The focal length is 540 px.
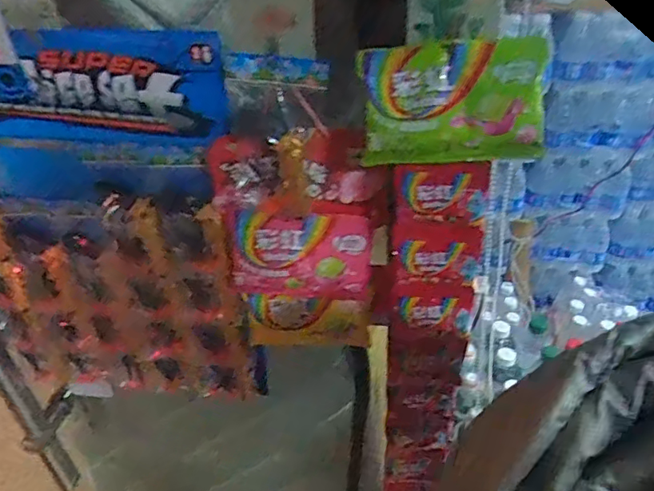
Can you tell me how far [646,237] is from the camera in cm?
143.1

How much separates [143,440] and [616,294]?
1292 millimetres

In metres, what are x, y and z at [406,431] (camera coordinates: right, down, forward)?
(0.111, 0.261, 0.751)

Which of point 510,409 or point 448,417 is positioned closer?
point 510,409

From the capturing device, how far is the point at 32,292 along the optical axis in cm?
70.6

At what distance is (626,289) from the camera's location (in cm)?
150.0

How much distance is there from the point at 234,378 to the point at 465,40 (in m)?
0.54

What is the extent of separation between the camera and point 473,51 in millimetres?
495

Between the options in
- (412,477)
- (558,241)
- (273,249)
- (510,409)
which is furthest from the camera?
(558,241)

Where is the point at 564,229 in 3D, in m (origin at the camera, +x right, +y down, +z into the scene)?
(0.637, -0.042, 1.442)

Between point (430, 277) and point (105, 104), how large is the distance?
1.270 feet

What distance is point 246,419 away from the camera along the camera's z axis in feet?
3.83

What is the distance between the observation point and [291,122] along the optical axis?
525 mm

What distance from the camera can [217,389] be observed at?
0.80 m

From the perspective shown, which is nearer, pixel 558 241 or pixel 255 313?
pixel 255 313

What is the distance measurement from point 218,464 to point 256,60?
99.4cm

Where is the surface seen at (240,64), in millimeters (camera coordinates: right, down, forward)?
(-82, -171, 505)

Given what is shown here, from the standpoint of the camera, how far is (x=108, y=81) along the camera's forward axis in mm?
542

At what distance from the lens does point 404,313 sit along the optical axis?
2.007 ft

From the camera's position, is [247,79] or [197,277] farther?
[197,277]

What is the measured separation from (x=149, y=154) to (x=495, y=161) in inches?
14.16

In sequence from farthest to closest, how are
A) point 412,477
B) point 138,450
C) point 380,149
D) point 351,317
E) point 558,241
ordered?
point 558,241 > point 138,450 > point 412,477 > point 351,317 > point 380,149

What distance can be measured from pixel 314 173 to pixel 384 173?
7.4cm
